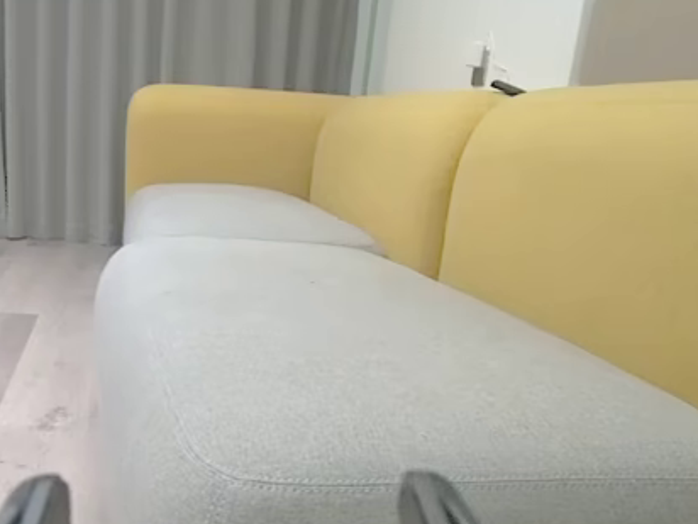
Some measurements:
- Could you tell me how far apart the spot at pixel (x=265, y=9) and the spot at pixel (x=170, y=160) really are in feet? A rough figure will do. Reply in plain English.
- About 4 feet, straight-line.
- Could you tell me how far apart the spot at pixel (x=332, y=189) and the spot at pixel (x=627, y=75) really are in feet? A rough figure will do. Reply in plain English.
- About 3 feet, straight-line.
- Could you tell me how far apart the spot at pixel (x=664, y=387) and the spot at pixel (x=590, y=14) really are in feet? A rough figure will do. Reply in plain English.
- About 4 feet, straight-line.
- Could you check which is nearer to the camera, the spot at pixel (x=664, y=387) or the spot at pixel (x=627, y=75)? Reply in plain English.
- The spot at pixel (x=664, y=387) is in front.
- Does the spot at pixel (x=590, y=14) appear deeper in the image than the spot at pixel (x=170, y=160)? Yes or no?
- no
